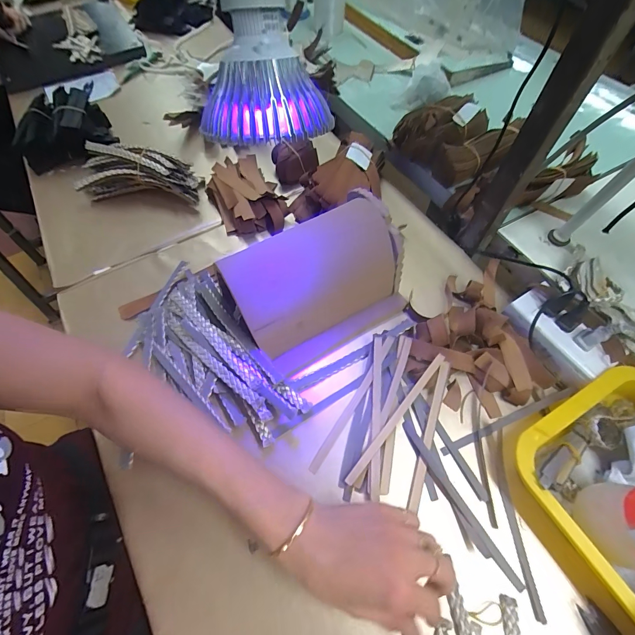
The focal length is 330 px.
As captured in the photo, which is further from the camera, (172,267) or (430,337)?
(172,267)

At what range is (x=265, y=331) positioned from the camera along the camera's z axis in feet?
1.167

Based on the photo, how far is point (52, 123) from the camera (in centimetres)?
55.6

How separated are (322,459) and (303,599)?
0.384ft

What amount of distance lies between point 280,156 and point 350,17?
38.0cm

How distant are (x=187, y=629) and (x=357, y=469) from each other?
0.199m

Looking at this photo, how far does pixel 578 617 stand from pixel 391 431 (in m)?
0.216

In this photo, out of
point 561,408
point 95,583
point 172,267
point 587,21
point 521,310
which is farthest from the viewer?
point 172,267

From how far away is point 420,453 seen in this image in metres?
0.353

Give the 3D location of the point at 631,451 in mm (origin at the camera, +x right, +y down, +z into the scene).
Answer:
(301, 128, 320)

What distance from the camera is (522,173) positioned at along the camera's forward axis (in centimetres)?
36.5

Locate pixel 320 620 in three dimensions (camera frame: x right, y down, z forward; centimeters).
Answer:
(0.2, 26.3, 29.1)

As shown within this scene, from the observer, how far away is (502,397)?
1.261ft

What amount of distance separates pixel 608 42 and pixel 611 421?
350 mm

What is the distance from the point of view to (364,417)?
0.378m

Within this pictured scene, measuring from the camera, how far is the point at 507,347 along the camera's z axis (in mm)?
382

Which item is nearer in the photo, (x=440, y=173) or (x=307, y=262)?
(x=307, y=262)

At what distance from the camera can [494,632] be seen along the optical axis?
28.5 cm

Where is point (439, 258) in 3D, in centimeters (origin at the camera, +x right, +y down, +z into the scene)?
(17.7, -8.6, 48.3)

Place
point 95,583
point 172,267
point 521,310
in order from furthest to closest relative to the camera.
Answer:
point 172,267
point 521,310
point 95,583

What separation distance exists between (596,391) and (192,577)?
0.439m

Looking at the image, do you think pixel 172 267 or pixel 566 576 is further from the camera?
pixel 172 267

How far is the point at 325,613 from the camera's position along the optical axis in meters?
0.292
